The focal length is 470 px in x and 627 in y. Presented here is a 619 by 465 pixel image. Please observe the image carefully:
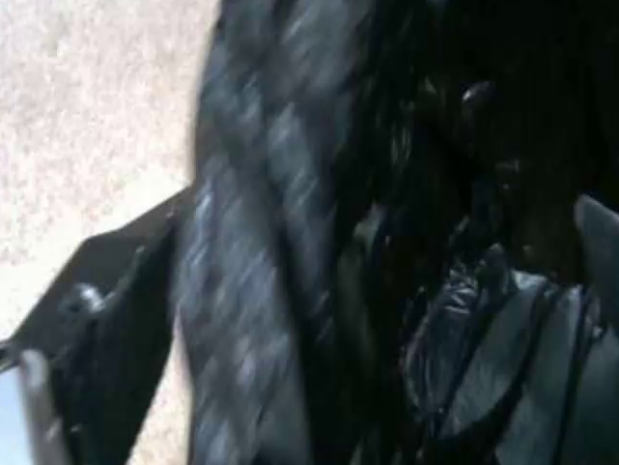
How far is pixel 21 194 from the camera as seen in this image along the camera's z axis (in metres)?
0.373

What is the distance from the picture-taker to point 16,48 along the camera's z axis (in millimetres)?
417

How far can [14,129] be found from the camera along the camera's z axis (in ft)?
1.285

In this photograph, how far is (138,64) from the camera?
403mm

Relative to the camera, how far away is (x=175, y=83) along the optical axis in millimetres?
394

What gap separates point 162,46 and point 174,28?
0.017 m

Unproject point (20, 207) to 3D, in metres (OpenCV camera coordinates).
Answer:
(-0.219, -0.014, 0.370)

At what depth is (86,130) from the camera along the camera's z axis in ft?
1.267

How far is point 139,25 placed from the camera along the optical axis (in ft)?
1.362

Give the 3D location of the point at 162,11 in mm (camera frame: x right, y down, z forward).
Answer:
(-128, -145, 418)

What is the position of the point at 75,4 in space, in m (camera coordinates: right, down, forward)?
(-0.207, -0.152, 0.428)

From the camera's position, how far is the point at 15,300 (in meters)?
0.346

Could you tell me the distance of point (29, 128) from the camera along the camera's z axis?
1.282ft

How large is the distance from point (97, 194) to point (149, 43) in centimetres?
11.0

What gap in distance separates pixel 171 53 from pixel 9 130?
0.136 m

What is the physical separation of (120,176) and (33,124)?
8.7cm
